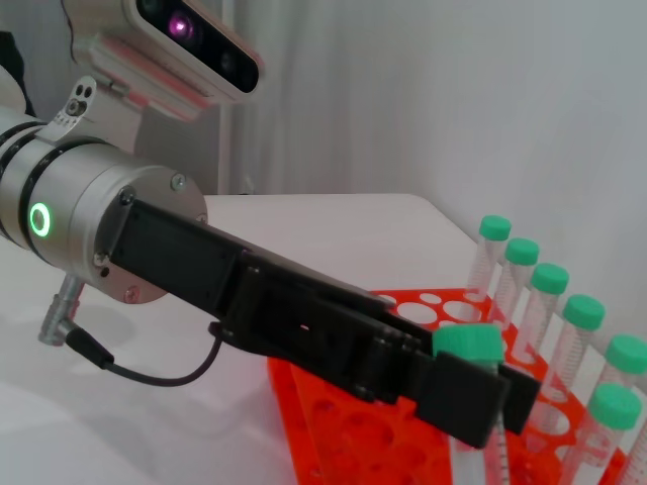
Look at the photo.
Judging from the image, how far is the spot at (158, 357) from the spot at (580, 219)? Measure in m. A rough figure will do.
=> Roughly 0.38 m in a straight line.
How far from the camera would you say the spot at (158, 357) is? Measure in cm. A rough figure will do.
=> 44 cm.
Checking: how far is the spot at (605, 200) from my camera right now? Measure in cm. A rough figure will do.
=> That's 53 cm.
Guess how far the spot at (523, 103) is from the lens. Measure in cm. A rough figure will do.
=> 62 cm, roughly.
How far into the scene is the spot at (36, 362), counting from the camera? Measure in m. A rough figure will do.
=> About 0.42 m from the camera.
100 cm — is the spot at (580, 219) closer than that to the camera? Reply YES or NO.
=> YES
